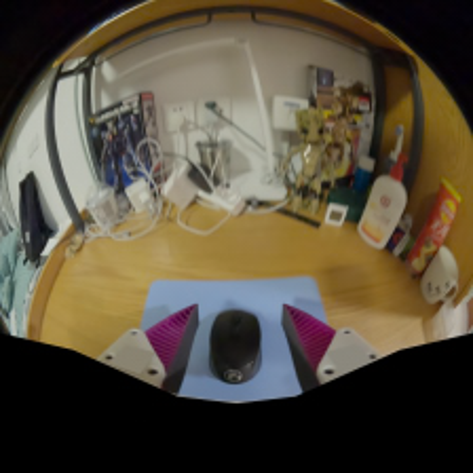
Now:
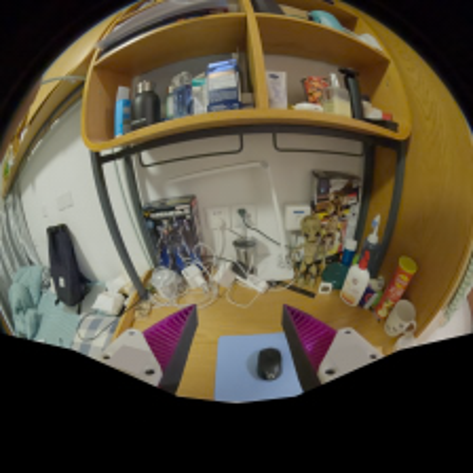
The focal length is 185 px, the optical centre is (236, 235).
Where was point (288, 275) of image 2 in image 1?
[277, 194]
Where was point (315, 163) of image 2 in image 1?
[312, 59]
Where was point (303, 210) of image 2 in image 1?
[298, 103]
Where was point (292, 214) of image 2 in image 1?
[283, 107]
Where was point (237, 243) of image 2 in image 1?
[201, 144]
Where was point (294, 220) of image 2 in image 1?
[286, 116]
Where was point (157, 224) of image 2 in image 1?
[101, 130]
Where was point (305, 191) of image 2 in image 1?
[300, 86]
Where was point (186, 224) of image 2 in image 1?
[134, 122]
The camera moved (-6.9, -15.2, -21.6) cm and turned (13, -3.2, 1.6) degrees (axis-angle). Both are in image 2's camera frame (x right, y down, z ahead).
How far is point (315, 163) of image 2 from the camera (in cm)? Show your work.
Same point in image 1: (312, 59)
Lens distortion: too large to triangulate
Depth by eye ≈ 57.5 cm
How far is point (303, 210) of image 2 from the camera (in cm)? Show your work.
Same point in image 1: (298, 103)
Lens distortion: too large to triangulate
Depth by eye ≈ 61.4 cm
